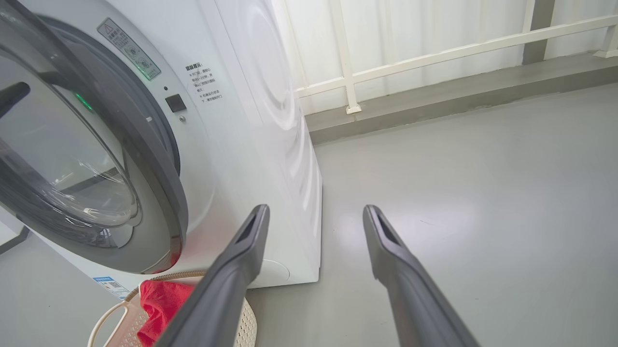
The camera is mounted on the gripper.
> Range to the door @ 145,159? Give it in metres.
0.254 meters
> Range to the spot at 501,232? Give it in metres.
0.559 meters
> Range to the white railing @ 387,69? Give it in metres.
1.141 meters
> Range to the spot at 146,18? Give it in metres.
0.258 meters
